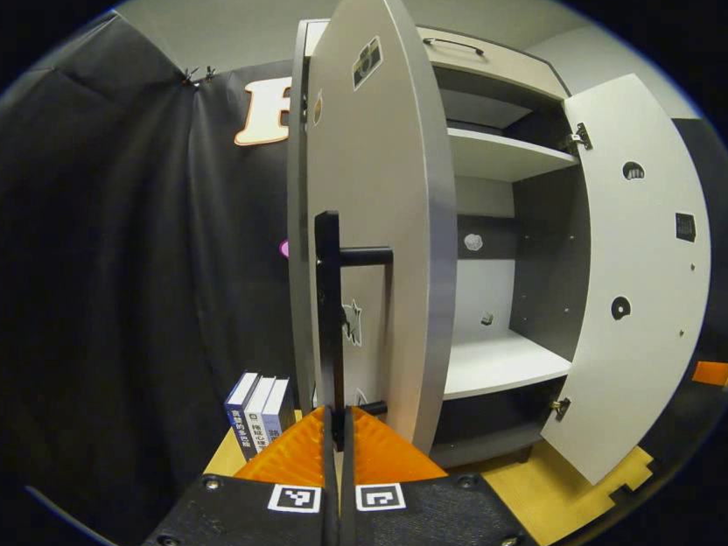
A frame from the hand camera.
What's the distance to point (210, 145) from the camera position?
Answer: It's about 635 millimetres away.
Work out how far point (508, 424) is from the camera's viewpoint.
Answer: About 488 millimetres.
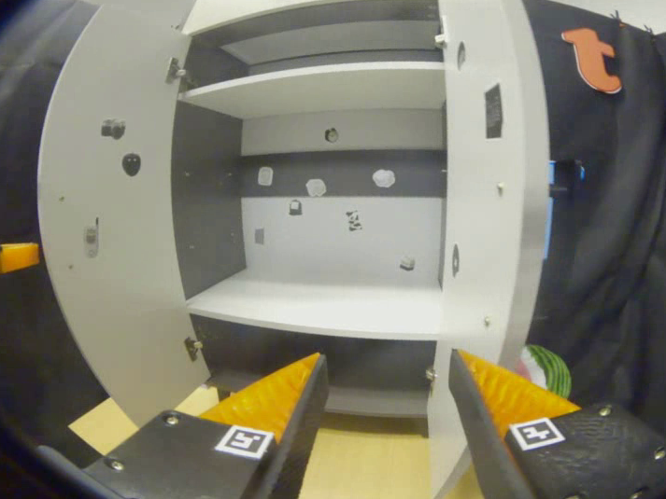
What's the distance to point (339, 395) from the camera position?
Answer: It's about 536 millimetres away.
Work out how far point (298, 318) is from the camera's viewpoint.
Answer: About 493 millimetres.
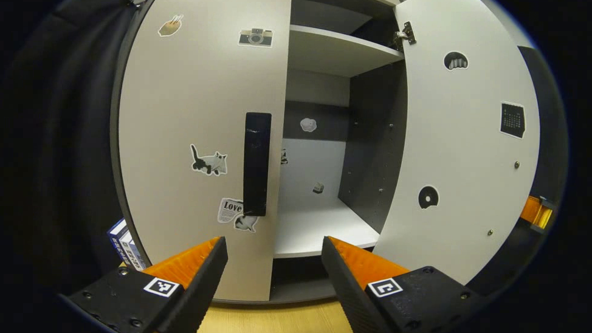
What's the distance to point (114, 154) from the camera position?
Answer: It's about 186 millimetres away.
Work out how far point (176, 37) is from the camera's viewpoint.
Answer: About 170 millimetres.
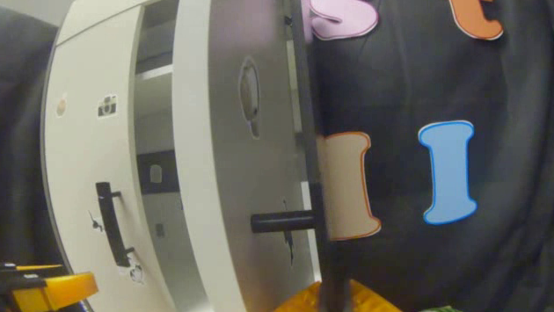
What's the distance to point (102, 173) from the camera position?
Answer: It's about 371 millimetres away.
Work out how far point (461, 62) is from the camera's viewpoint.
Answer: About 548 millimetres.
